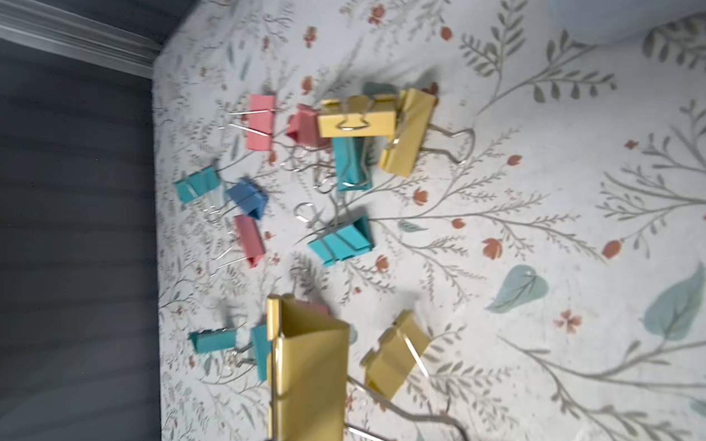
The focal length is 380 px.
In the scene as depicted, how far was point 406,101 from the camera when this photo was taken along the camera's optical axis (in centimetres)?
26.3

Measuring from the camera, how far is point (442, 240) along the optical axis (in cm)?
26.2

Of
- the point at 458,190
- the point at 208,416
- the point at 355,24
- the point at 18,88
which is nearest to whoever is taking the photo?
the point at 458,190

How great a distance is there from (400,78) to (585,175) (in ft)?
0.438

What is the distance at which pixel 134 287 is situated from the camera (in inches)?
22.59

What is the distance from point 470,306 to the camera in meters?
0.246

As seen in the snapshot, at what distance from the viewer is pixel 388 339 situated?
24.0 centimetres

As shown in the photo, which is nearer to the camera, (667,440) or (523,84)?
(667,440)

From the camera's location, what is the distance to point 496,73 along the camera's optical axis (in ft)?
0.807

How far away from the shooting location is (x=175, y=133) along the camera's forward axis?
1.848ft

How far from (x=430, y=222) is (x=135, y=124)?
0.566 meters

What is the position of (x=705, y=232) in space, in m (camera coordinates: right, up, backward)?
(0.140, -0.006, -0.186)

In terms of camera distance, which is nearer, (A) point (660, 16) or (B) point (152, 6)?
(A) point (660, 16)

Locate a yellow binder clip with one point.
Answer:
[308,385]

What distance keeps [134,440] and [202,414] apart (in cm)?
19.8

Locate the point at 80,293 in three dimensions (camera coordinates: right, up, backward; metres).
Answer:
(-0.424, -0.105, -0.513)

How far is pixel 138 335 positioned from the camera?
0.569 metres

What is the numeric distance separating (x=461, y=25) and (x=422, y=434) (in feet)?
0.817
